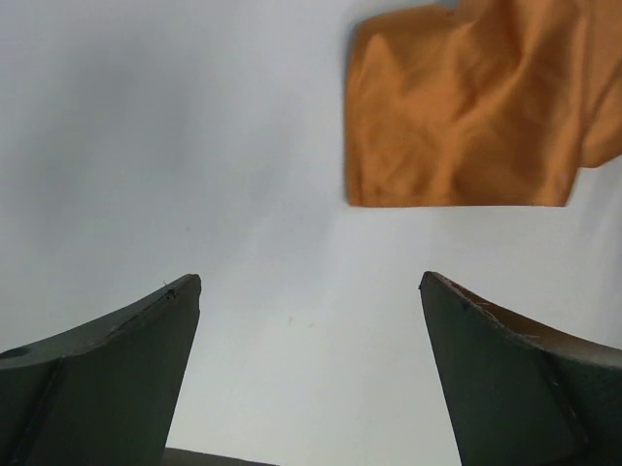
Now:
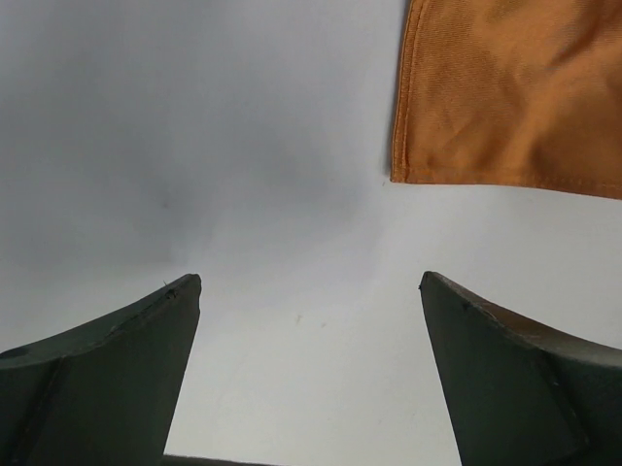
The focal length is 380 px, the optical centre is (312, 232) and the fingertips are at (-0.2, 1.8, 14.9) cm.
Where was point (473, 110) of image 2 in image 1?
[404, 153]
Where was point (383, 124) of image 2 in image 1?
[338, 166]
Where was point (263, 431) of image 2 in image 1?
[263, 430]
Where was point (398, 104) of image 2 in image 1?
[348, 151]
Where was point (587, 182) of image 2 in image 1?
[493, 195]
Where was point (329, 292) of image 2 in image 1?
[313, 297]
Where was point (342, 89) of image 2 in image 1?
[307, 144]
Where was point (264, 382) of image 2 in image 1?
[262, 380]
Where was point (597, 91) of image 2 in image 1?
[488, 135]
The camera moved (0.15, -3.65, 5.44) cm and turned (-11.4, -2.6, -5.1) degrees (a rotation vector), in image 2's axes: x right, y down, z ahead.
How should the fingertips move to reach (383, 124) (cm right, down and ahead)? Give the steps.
In image 1: (338, 166)
Lens distortion: small
Corrected for the turn = (338, 166) rotated by (11.4, 2.6, 5.1) degrees = (367, 87)
Disparity in y = 87 - 124 = -37 px
Pixels from centre = 87 - 232 = -145 px
Depth = (focal length * move down - pixels from centre * move ahead) / disparity = (380 * (-3.65) - (-145) * 5.44) / (-37) = (-1387 - (-788.8)) / (-37) = -598.2 / (-37) = 16.2 cm
Right of the camera = (x - centre x) * depth / focal length = (383 - 312) * 16.2 / 380 = 3.0 cm
Down from the camera = (y - centre y) * depth / focal length = (124 - 232) * 16.2 / 380 = -4.6 cm
From the fingertips = (right, down, depth) - fingertips = (3.0, -4.6, 16.2) - (-0.2, 1.8, 14.9) = (3.2, -6.4, 1.3) cm
Is that point where the fingertips would close? no
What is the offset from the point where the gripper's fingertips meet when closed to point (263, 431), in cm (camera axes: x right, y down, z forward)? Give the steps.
In image 1: (263, 430)
Lens distortion: small
Corrected for the turn = (263, 430) rotated by (11.4, 2.6, 5.1) degrees = (271, 337)
Disparity in y = 337 - 431 = -94 px
Pixels from centre = 337 - 232 = 105 px
Depth = (focal length * move down - pixels from centre * move ahead) / disparity = (380 * (-3.65) - 105 * 5.44) / (-94) = (-1387 - 571.2) / (-94) = -1958.2 / (-94) = 20.8 cm
Right of the camera ≈ -2.7 cm
Down from the camera ≈ 11.0 cm
From the fingertips = (right, down, depth) - fingertips = (-2.7, 11.0, 20.8) - (-0.2, 1.8, 14.9) = (-2.5, 9.2, 5.9) cm
Is that point where the fingertips would close? no
